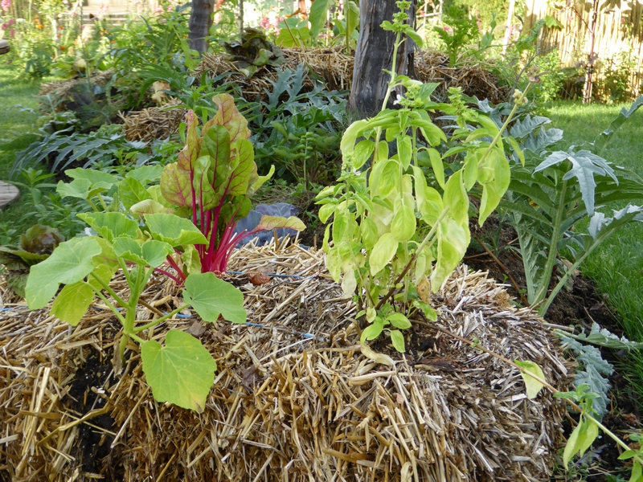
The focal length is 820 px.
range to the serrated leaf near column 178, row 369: 43.4 inches
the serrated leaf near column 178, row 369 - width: 4.5 inches
